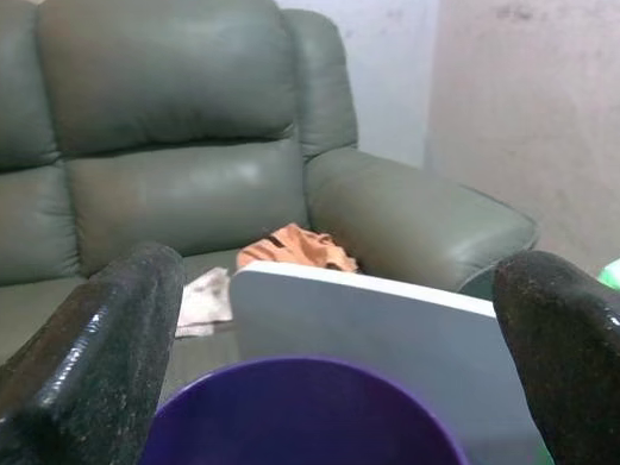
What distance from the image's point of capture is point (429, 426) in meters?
0.402

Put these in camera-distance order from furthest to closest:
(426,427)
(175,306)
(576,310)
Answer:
(426,427)
(175,306)
(576,310)

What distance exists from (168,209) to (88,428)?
981 millimetres

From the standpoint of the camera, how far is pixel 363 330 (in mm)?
519

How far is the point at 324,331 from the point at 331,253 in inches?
14.59

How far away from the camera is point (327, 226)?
3.386ft

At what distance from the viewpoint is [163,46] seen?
983mm

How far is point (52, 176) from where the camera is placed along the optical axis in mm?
993

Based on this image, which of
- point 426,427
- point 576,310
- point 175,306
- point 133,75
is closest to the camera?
point 576,310

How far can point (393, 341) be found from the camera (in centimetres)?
50.9

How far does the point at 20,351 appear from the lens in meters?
0.062

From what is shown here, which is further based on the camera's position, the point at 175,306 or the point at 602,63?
the point at 602,63

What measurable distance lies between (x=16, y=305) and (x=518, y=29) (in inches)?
48.73

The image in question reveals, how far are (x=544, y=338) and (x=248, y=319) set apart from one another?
0.517m

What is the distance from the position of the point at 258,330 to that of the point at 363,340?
0.430 feet

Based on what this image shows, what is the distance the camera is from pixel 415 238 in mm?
838

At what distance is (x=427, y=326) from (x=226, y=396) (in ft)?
0.697

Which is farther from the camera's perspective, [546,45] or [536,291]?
[546,45]

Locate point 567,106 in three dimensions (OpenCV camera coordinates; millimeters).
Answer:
(558, -274, 1058)

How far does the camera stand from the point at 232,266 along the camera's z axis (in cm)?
96.3

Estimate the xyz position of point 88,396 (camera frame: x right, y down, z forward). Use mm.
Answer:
(-28, 21, 60)

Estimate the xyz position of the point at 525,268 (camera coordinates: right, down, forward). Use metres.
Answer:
(0.040, 0.007, 0.091)
